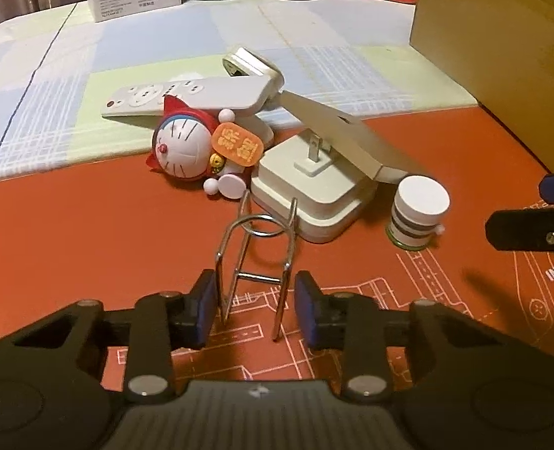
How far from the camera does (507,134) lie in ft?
0.997

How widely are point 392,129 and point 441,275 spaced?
14.2 centimetres

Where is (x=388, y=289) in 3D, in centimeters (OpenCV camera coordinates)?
(6.0, 3.6, 19.5)

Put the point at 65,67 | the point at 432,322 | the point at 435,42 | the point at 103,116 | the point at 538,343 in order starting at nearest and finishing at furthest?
the point at 432,322 < the point at 538,343 < the point at 103,116 < the point at 65,67 < the point at 435,42

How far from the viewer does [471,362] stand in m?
0.066

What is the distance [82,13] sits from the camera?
1.468 feet

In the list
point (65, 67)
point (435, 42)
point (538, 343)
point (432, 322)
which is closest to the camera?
point (432, 322)

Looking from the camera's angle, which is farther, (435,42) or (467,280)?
(435,42)

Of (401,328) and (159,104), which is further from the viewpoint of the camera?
(159,104)

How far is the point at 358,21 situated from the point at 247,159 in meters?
0.358

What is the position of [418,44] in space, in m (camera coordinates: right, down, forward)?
(0.175, -0.214, 0.394)

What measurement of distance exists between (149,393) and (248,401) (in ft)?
0.058

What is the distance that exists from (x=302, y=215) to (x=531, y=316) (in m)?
0.153

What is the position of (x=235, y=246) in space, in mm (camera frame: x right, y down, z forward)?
(-23, 12, 209)

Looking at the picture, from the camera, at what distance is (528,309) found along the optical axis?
0.605 feet

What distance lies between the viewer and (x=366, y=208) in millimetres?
233

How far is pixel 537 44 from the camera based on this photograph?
0.762 feet

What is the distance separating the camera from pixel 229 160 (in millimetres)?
221

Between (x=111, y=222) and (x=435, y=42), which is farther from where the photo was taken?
(x=435, y=42)

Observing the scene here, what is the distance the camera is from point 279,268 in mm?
201

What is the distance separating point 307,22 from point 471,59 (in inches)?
8.67

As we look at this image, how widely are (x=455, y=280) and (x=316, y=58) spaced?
0.272 meters

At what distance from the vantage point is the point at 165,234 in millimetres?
211
